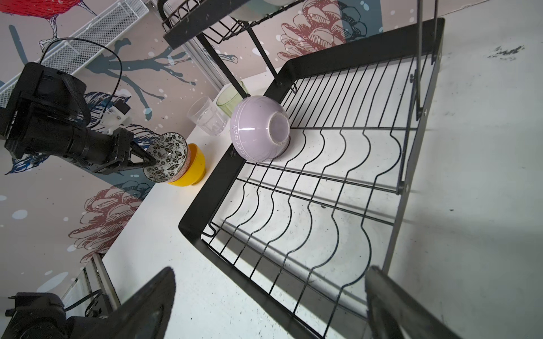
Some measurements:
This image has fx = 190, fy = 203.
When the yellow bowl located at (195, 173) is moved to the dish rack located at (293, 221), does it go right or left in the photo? Right
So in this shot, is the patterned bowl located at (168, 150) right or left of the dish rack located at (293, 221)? Left
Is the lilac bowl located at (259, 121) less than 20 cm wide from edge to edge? Yes
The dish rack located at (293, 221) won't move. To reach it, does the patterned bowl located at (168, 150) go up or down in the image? Down
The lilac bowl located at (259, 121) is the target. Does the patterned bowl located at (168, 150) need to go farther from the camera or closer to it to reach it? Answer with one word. Closer
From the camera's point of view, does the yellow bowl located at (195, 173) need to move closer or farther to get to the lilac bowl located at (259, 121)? Closer
